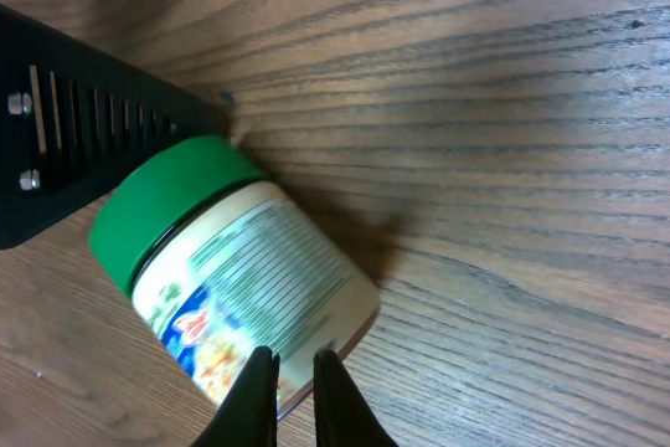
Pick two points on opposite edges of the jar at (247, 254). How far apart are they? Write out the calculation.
Physical size ~ 6.0 cm
Opposite edges: (160, 341), (297, 207)
Size in pixels = sqrt((297 - 160)**2 + (341 - 207)**2) = 192 px
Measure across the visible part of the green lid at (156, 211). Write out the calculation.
Physical size ~ 5.8 cm
Opposite edges: (99, 262), (231, 147)
Size in pixels = sqrt((231 - 99)**2 + (262 - 147)**2) = 175 px
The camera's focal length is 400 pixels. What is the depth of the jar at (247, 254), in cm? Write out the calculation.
Depth = focal length * physical size / size in pixels = 400 * 6.0 / 192 = 12.5 cm
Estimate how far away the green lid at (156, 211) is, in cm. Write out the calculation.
Depth = focal length * physical size / size in pixels = 400 * 5.8 / 175 = 13.3 cm
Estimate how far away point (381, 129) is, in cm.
14.7
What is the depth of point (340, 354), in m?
0.120
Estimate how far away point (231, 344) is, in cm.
11.3
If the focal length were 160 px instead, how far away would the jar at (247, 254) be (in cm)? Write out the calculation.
Depth = focal length * physical size / size in pixels = 160 * 6.0 / 192 = 5.0 cm
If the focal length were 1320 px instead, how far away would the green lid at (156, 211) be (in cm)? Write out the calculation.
Depth = focal length * physical size / size in pixels = 1320 * 5.8 / 175 = 43.7 cm
